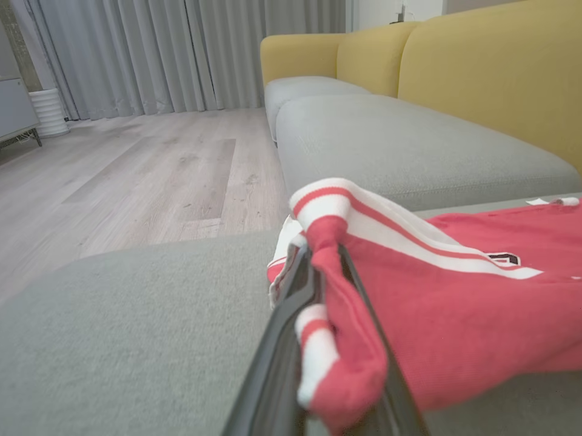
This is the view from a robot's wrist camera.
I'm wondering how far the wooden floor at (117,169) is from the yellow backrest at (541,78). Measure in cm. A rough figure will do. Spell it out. one hundred ninety-two centimetres
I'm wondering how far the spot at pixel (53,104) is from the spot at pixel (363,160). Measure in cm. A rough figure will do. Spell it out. two hundred ninety-four centimetres
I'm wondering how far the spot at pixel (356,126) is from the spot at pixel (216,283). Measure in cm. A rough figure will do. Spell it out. sixty-four centimetres
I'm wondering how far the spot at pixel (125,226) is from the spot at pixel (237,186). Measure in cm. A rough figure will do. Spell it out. forty-nine centimetres
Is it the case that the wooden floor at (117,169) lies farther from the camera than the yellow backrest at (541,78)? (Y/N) Y
